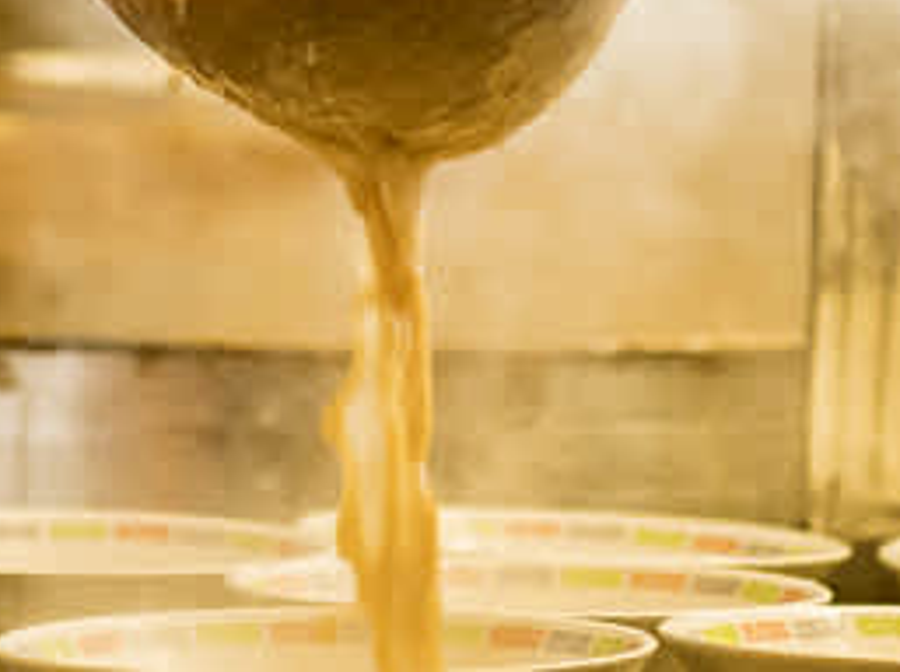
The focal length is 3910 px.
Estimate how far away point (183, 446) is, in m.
1.570
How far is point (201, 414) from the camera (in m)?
1.568
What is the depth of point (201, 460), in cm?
157.1
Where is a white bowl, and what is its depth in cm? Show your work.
Location: (551, 589)
Edge pixels: (229, 582), (831, 596)
Size in pixels = sqrt((831 - 229)^2 + (596 - 582)^2) = 602 px
Real size ≈ 22.0 cm
Depth = focal length * real size / size in pixels = 3910 * 22.0 / 602 = 142.9 cm
